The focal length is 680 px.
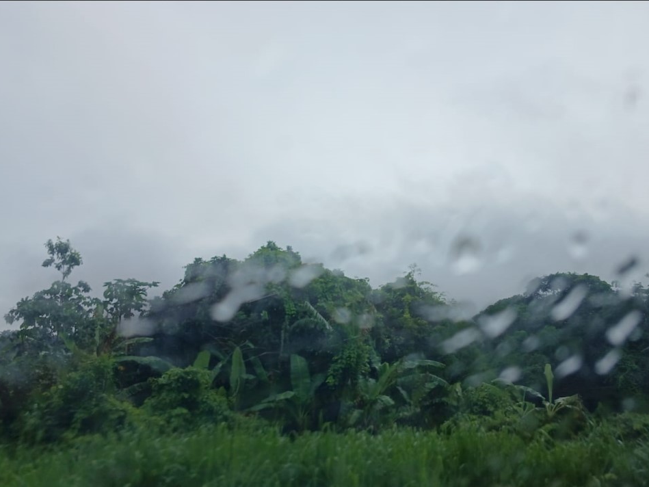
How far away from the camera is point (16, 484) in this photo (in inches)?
277

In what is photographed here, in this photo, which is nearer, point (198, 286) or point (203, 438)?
point (203, 438)

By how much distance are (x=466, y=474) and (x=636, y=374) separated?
45.8ft

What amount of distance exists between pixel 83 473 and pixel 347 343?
970 centimetres

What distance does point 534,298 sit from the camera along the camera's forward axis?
1013 inches

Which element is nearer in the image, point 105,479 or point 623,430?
point 105,479

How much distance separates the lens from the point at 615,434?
12.8 m

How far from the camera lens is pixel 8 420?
40.5 ft

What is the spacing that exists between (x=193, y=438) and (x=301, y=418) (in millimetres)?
7393

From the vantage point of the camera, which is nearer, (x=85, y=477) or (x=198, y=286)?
(x=85, y=477)

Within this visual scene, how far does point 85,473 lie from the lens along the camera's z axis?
22.6 ft

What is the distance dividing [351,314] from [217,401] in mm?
4944

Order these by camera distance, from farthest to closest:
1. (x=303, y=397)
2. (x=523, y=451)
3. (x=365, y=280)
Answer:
(x=365, y=280)
(x=303, y=397)
(x=523, y=451)

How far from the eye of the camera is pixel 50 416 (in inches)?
454

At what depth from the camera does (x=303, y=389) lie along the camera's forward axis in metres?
15.2

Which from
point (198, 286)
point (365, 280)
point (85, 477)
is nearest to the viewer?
point (85, 477)

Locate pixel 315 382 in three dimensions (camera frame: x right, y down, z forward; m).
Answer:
(-0.21, 3.23, 15.70)

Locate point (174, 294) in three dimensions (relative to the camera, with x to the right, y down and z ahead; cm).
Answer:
(-410, 140, 1854)

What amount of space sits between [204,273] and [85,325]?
337 centimetres

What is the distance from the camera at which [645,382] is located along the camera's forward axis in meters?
20.4

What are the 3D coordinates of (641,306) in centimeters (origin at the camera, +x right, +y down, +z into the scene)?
(1006, 199, 2141)

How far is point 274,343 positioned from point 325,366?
149 cm

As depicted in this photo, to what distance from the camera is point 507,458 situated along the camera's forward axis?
9204mm
